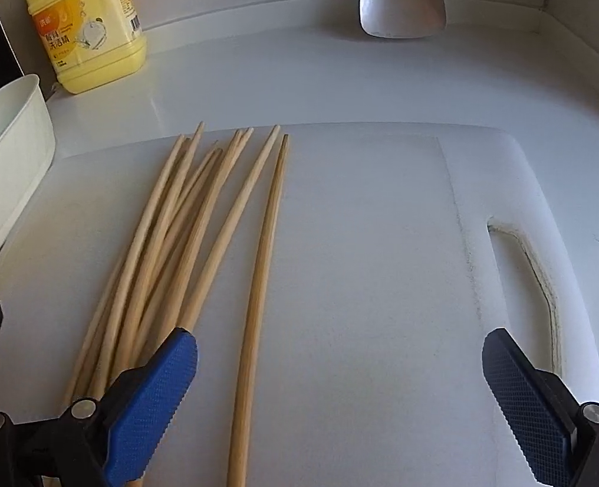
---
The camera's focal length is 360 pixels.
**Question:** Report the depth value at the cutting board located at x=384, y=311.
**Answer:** 153 millimeters.

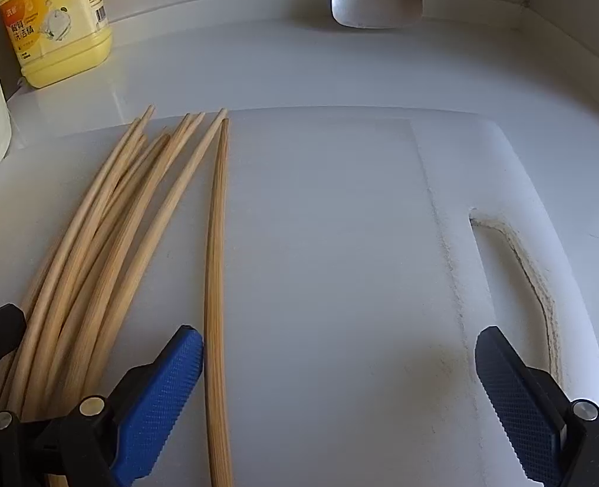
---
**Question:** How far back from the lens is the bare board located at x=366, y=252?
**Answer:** 142 millimeters, roughly.

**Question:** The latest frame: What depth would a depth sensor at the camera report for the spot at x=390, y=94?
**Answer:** 236 millimeters.

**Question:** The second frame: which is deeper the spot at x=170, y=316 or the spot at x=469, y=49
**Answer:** The spot at x=469, y=49 is deeper.

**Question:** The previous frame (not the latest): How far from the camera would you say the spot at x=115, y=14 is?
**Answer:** 329 millimeters, roughly.

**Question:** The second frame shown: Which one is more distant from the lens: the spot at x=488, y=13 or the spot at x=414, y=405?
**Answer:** the spot at x=488, y=13

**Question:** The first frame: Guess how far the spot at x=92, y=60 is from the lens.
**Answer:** It's roughly 365 millimeters from the lens.

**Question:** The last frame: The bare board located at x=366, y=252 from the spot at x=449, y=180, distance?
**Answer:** Around 62 millimeters.

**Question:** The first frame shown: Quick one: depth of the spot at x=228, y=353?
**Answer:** Around 151 millimeters.

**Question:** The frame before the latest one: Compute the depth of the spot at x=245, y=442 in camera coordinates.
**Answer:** Approximately 125 millimeters.

